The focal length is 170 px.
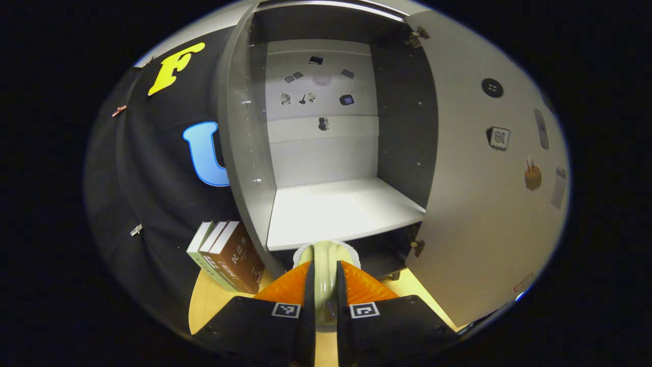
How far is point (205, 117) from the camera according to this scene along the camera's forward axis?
1.534 feet

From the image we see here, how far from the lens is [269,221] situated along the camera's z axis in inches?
12.78

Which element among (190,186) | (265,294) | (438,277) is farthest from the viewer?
(190,186)

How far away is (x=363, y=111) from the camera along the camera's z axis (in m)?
0.484

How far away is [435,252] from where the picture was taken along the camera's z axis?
0.882 ft

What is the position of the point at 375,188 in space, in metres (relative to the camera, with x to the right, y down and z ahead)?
(0.151, 0.012, 0.476)

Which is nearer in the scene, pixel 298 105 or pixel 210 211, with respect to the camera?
pixel 298 105

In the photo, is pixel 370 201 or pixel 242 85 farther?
pixel 370 201

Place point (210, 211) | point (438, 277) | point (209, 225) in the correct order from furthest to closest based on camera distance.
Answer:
point (210, 211), point (209, 225), point (438, 277)

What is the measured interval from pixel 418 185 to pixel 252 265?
0.591 m

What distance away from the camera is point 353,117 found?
48.3 cm

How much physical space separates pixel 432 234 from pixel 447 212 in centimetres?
7.4

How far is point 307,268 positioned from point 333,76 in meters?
0.574

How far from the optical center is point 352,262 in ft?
0.487

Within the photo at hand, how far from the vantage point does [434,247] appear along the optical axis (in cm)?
27.4

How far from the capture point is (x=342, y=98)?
0.458 meters

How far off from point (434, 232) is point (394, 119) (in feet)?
1.165

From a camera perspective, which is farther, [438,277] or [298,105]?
[298,105]

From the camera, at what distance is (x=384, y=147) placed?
496 mm

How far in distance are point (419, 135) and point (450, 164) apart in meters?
0.126

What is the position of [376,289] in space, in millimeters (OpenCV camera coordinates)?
(33, 76, 81)

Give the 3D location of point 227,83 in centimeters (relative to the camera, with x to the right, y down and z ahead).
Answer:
(-12.7, -14.9, 14.3)

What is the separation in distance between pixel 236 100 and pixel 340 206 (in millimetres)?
332
